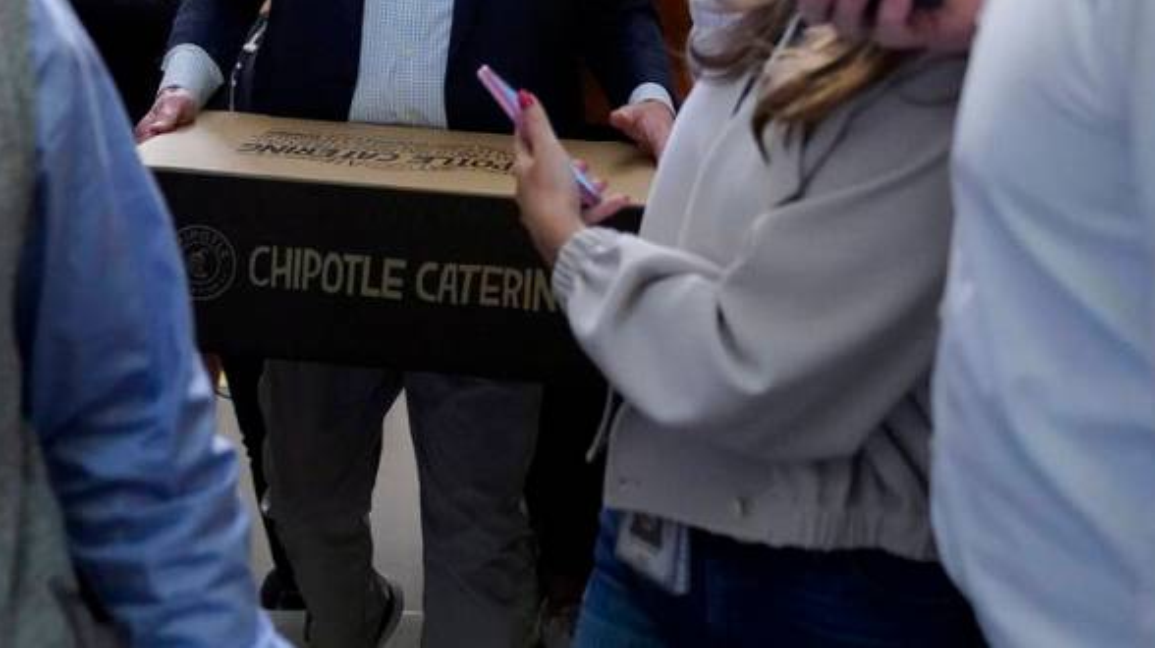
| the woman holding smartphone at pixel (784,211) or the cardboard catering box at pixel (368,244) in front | The woman holding smartphone |
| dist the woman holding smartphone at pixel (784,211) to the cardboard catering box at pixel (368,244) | 2.2 feet |
